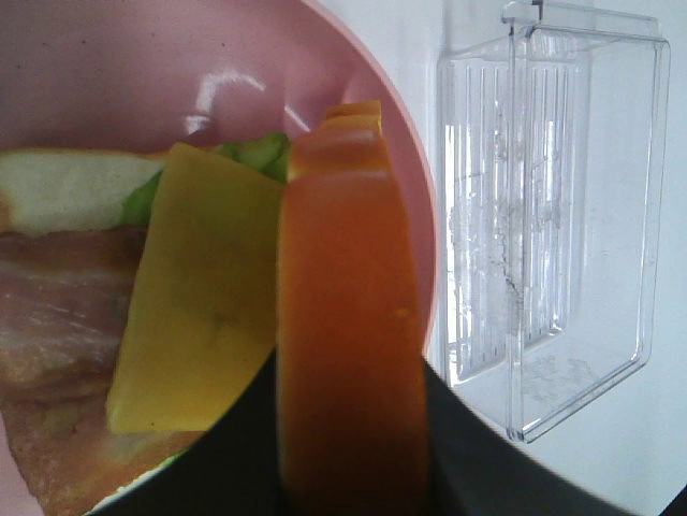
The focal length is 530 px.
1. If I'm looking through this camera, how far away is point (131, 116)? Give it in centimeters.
approximately 16.6 centimeters
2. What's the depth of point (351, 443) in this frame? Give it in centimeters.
approximately 6.5 centimeters
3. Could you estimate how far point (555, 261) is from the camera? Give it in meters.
approximately 0.339 meters
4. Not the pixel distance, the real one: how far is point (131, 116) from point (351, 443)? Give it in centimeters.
approximately 13.6 centimeters
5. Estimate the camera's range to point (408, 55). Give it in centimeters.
approximately 23.9 centimeters
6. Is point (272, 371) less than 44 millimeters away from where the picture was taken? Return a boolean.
false
